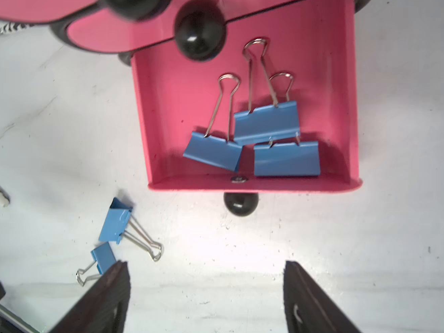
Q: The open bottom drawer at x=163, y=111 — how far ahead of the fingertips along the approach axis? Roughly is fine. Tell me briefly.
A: 0.15 metres from the fingertips.
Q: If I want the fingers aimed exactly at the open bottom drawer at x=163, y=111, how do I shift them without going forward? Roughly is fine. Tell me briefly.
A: About 0.05 metres to the left and 0.02 metres up.
